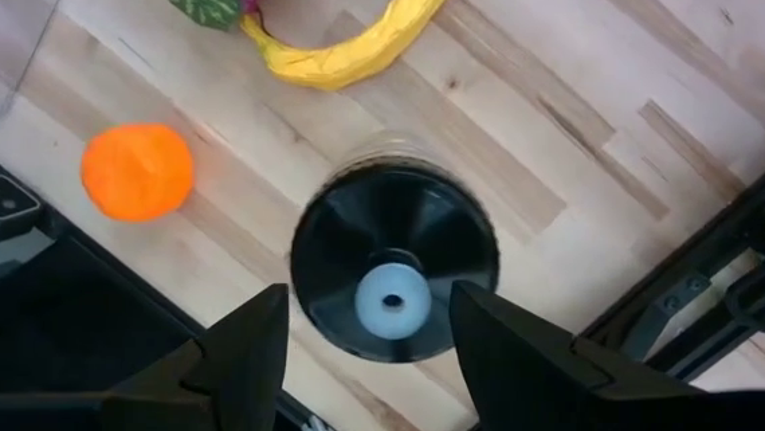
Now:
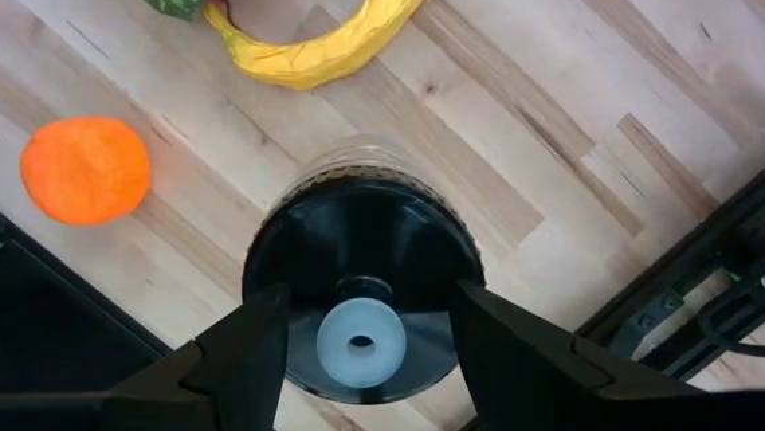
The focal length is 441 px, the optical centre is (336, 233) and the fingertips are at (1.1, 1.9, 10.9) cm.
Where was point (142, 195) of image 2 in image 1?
[186, 193]
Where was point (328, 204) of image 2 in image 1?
[360, 191]
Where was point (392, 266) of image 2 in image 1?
[418, 241]
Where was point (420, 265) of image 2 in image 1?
[441, 236]
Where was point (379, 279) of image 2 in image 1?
[407, 251]
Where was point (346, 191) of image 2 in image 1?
[377, 177]
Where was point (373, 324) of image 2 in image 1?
[403, 285]
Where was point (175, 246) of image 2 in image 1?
[215, 239]
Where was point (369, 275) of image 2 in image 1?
[398, 248]
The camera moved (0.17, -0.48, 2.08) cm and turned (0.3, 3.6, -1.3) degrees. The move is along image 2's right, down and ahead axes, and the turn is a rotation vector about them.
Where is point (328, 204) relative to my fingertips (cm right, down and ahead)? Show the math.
Same point in image 1: (360, 191)
Lens distortion: small, but there's too little parallax to triangulate reliably
Depth by eye ≈ 10.8 cm
Right of the camera = (x − centre x) × depth ÷ focal length = (328 − 336) × 10.8 ÷ 441 = -0.2 cm
Down from the camera = (y − centre y) × depth ÷ focal length = (204 − 233) × 10.8 ÷ 441 = -0.7 cm
From the fingertips = (right, down, depth) − fingertips = (-0.2, -0.7, 10.8) − (1.1, 1.9, 10.9) = (-1.3, -2.6, -0.1) cm
Would the fingertips close on that exact spot? no
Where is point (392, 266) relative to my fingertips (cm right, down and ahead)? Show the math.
Same point in image 1: (418, 241)
Lens distortion: small
Without the rotation = (418, 241) rotated by (-0.3, -3.6, 1.3) degrees = (389, 245)
Disparity in y = 245 − 266 = -21 px
Pixels from centre = 245 − 233 = 12 px
Depth = (focal length × move down − pixels from centre × move ahead) ÷ disparity = (441 × (-0.48) − 12 × 2.08) ÷ (-21) = (-211.68 − 24.96) ÷ (-21) = -236.64 ÷ (-21) = 11.3 cm
Right of the camera = (x − centre x) × depth ÷ focal length = (392 − 336) × 11.3 ÷ 441 = 1.4 cm
Down from the camera = (y − centre y) × depth ÷ focal length = (266 − 233) × 11.3 ÷ 441 = 0.8 cm
From the fingertips = (right, down, depth) − fingertips = (1.4, 0.8, 11.3) − (1.1, 1.9, 10.9) = (0.3, -1.1, 0.4) cm
Would the fingertips close on that exact spot? maybe
